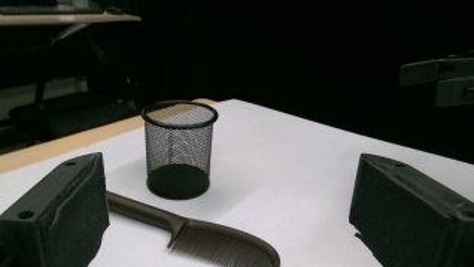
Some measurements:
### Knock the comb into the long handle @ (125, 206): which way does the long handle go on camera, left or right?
left

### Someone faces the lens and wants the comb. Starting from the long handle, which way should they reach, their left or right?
left

